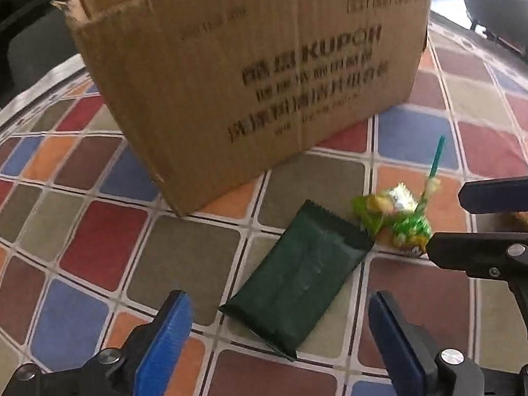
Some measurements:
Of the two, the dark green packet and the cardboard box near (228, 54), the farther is the dark green packet.
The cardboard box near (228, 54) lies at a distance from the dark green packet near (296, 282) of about 12.5cm.
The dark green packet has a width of 4.6cm.
